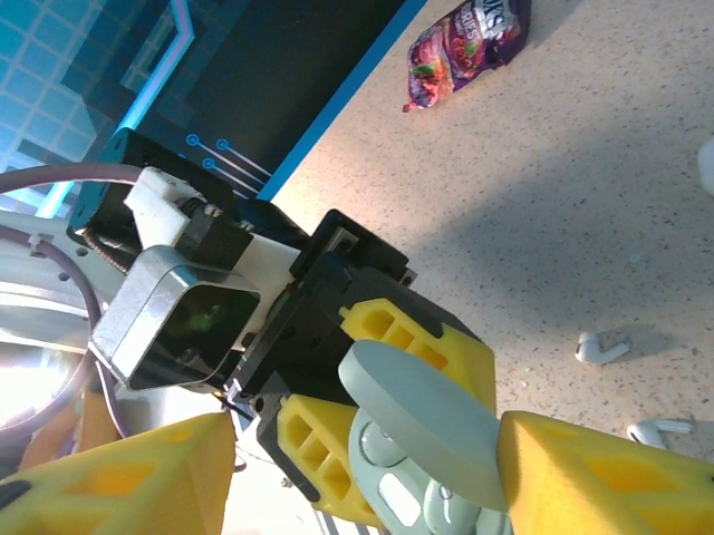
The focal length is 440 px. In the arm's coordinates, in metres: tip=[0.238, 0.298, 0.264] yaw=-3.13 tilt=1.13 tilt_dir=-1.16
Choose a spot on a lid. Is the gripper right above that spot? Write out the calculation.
Lid: at (430, 418)
Spot straight below the gripper: (394, 440)
Gap right in the image ≈ 0.008 m
Gap up in the image ≈ 0.004 m
Image right, in the arm's axes = (cos(yaw), sin(yaw)) = (cos(-3.13), sin(-3.13)) = (-1.000, -0.012)
Image up, in the arm's axes = (-sin(yaw), cos(yaw)) = (0.012, -1.000)
Move = gap right · image right + gap up · image up = 0.008 · (-1.000, -0.012) + 0.004 · (0.012, -1.000) = (-0.008, -0.004) m
Goal = tip + move = (0.238, 0.298) + (-0.008, -0.004) = (0.230, 0.294) m
Length of the move = √((-0.008)² + (-0.004)²) = 0.009 m
Lined up (within 0.02 m)? 0.009 < 0.02, so yes
